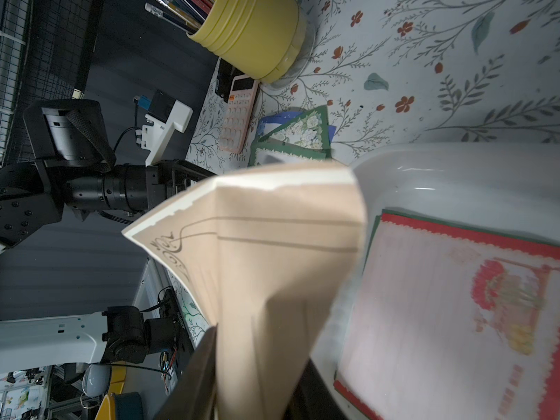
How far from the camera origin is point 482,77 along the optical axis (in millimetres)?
213

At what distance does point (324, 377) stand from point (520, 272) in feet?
0.611

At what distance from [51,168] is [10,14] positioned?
1.216 ft

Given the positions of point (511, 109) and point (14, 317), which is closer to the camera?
point (511, 109)

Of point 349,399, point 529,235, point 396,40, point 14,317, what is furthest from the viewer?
point 14,317

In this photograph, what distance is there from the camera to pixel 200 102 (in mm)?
618

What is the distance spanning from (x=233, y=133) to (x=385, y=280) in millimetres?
348

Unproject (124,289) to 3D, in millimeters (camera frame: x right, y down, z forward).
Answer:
(-496, 235, 697)

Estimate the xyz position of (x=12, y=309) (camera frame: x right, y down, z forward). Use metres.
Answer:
(-0.686, 0.238, 0.525)

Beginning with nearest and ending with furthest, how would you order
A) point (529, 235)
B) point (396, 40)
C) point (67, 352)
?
point (529, 235) < point (396, 40) < point (67, 352)

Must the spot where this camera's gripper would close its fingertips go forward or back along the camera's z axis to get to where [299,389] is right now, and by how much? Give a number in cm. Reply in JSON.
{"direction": "back", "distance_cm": 2.7}

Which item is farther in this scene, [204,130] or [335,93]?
[204,130]

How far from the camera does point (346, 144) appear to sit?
0.947 feet

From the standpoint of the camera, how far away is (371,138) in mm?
269

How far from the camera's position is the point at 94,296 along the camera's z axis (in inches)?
25.53

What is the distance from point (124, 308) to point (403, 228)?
49.3cm

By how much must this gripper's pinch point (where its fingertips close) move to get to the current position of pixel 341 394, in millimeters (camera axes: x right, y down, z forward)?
(70, 121, 149)

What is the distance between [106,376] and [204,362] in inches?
33.20

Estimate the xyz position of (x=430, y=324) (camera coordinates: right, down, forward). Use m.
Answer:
(0.119, 0.085, 0.207)

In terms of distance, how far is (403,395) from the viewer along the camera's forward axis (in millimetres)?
211

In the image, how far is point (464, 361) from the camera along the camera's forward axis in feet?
0.622

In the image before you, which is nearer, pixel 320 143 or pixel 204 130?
pixel 320 143

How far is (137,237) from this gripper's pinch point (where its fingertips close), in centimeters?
6.6

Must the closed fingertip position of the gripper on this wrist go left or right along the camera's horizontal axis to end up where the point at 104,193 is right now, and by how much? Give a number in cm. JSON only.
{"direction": "left", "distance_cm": 19.2}

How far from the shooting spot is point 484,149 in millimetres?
204

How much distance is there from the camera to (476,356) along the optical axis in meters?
0.186

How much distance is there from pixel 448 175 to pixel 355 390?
0.663 feet
